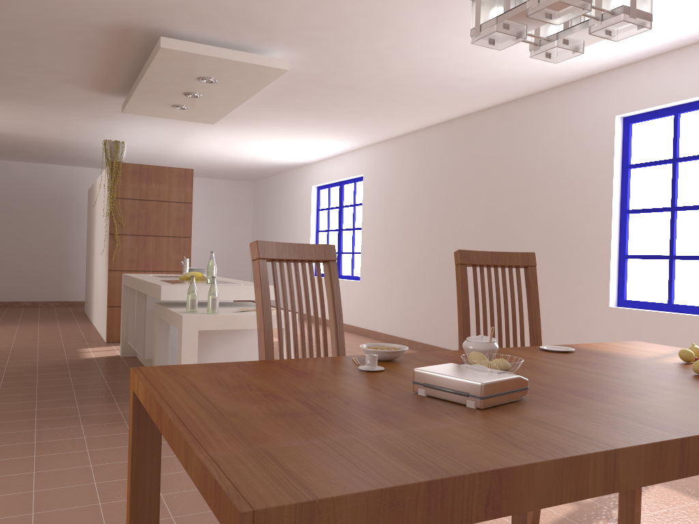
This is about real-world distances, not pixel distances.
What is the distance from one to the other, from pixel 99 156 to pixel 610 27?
368 inches

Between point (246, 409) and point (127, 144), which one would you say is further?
point (127, 144)

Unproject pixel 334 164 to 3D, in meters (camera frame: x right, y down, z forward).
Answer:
(-0.22, -1.44, 8.87)

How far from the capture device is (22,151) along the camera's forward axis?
9296mm

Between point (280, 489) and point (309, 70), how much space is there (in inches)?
176

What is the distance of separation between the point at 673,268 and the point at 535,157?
1.56 m

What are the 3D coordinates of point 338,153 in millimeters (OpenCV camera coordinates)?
(-161, -1542, 8628)

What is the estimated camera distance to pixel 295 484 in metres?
0.74

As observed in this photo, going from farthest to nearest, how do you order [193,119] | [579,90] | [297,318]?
[193,119]
[579,90]
[297,318]

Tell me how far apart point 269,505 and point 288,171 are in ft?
33.1

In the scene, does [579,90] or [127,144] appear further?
[127,144]

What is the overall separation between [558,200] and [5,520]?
171 inches

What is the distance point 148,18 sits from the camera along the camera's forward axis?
3.84 meters

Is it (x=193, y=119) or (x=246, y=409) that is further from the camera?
(x=193, y=119)

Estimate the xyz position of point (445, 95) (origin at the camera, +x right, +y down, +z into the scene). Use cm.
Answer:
(86, -149, 541)

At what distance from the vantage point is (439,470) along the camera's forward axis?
0.80 meters

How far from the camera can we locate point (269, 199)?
11402 millimetres

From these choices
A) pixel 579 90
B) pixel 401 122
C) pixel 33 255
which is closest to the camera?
pixel 579 90

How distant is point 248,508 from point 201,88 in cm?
470

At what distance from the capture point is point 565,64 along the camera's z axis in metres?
4.48

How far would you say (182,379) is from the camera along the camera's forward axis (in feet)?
4.38

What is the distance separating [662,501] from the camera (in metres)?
2.63

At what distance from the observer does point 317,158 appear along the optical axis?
9098mm
